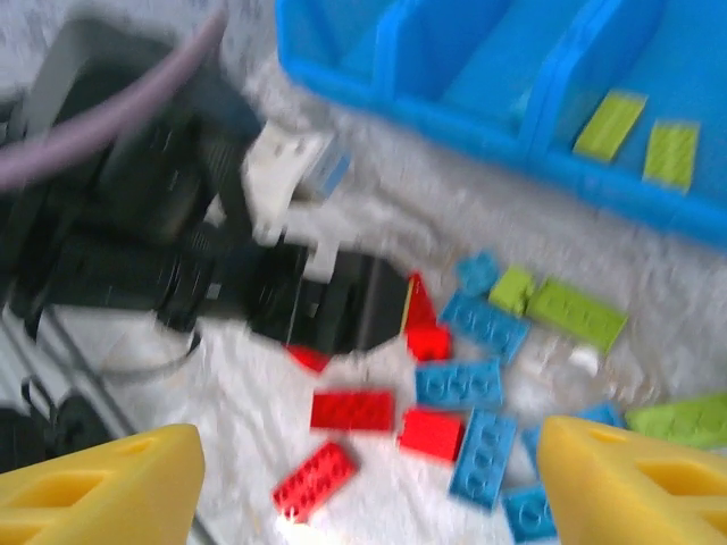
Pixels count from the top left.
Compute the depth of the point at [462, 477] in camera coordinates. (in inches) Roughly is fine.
12 in.
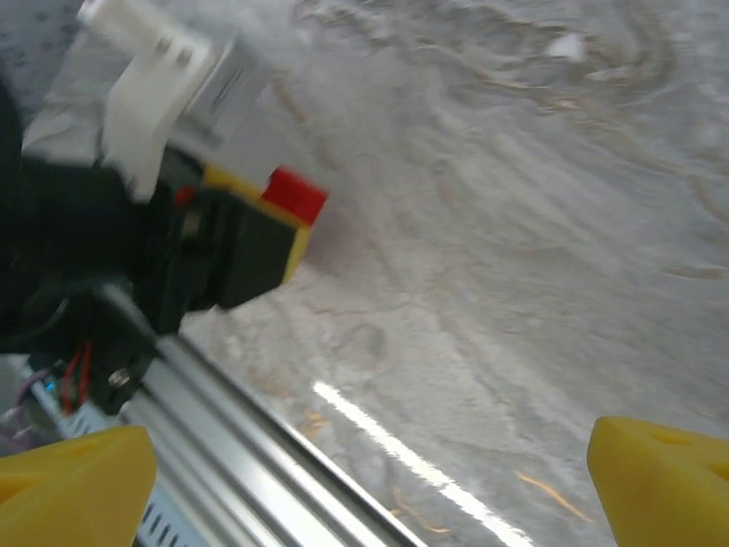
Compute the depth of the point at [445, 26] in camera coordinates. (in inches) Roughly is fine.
12 in.
